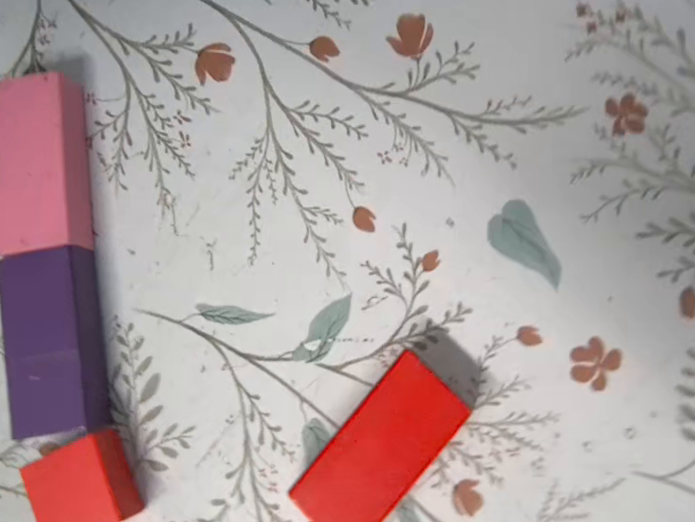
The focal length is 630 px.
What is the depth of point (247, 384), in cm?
22.1
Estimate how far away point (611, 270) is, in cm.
21.2
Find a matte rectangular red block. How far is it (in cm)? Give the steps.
Position in the image: (378, 454)
Opposite edges: (343, 425), (414, 484)
Apparent size = sqrt((414 - 343)^2 + (484 - 425)^2) = 92 px
Actual size: about 2.8 cm
Distance = focal length * actual size / apparent size = 630 * 2.8 / 92 = 19.2 cm
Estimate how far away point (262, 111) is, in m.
0.229
